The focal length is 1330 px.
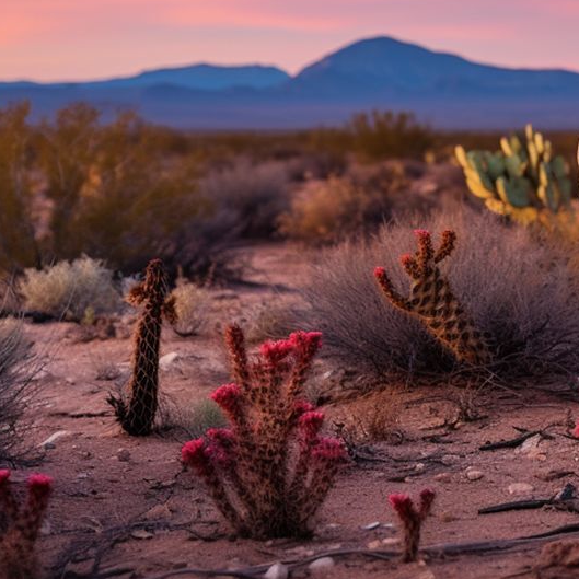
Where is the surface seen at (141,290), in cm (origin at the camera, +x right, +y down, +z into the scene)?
(-89, 1, 802)

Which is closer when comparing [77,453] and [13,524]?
[13,524]

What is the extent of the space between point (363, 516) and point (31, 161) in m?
11.4

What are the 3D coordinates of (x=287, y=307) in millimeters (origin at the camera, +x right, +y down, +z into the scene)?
(-17, 147, 11261)

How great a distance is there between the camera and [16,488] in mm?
6861

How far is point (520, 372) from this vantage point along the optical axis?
9326 millimetres

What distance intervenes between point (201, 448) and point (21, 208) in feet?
33.8

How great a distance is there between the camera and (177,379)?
397 inches

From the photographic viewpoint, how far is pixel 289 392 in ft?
19.6

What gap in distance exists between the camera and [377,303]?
9667mm

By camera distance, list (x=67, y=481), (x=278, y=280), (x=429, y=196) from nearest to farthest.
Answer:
(x=67, y=481) → (x=278, y=280) → (x=429, y=196)

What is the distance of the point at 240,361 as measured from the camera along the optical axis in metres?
5.98

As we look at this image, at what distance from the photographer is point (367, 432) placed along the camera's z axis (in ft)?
26.5

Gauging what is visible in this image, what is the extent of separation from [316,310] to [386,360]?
0.97 meters

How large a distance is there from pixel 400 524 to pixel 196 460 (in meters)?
0.92

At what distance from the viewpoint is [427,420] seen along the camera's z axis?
28.0ft

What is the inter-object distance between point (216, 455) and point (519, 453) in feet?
7.72

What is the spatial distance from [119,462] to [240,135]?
217ft

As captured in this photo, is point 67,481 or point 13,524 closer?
point 13,524

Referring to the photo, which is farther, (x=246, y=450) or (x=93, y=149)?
(x=93, y=149)

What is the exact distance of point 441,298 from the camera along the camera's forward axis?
871 cm

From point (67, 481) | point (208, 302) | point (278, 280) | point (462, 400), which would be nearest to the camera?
point (67, 481)

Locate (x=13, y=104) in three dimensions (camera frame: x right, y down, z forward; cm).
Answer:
(-348, -234, 1684)
